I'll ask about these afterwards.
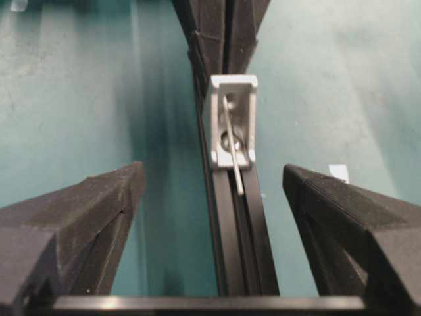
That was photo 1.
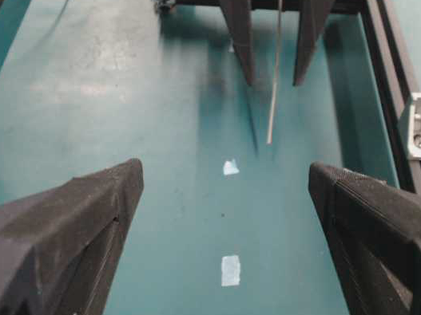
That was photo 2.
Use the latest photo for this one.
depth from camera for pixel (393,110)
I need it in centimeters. 32.0 cm
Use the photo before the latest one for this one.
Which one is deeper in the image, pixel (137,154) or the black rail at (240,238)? pixel (137,154)
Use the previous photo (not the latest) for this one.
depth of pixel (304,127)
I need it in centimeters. 24.2 cm
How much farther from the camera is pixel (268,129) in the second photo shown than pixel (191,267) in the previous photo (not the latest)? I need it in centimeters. 16.2 cm
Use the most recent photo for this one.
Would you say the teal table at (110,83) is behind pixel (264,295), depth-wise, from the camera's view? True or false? true
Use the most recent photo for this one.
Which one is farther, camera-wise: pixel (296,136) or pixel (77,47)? pixel (77,47)
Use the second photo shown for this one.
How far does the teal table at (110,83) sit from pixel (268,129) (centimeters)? 12.3 cm
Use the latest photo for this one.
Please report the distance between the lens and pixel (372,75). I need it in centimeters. 38.9 cm
